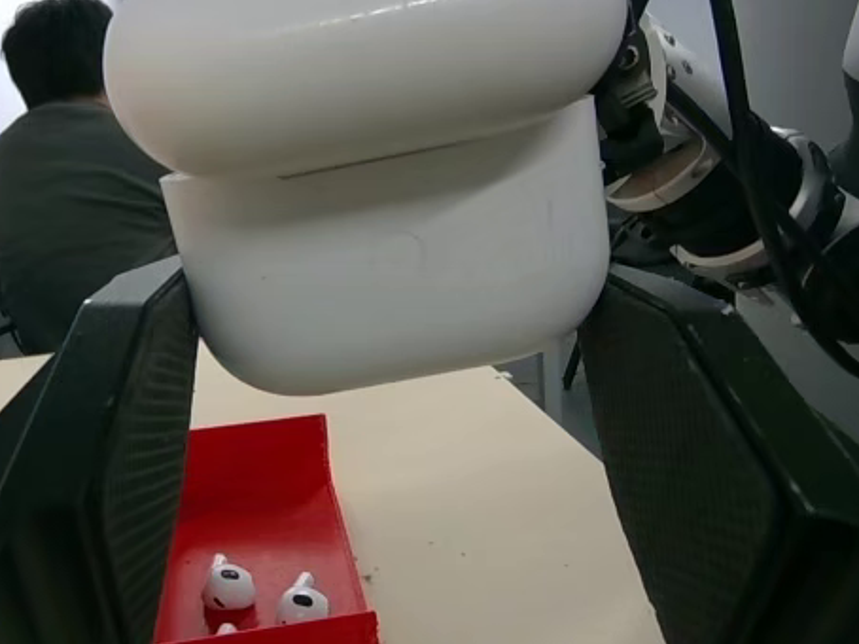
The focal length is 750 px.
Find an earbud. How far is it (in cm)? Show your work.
Pixel: (231, 586)
Edge pixels: (208, 579), (253, 594)
Span in the image = sqrt((253 - 208)^2 + (594 - 579)^2) = 47 px
Real span ≈ 1.7 cm
Distance from the camera = focal length * real span / span in the image = 750 * 1.7 / 47 = 27.1 cm
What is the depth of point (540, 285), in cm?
8.5
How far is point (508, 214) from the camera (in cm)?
8.4
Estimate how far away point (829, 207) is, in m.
0.28
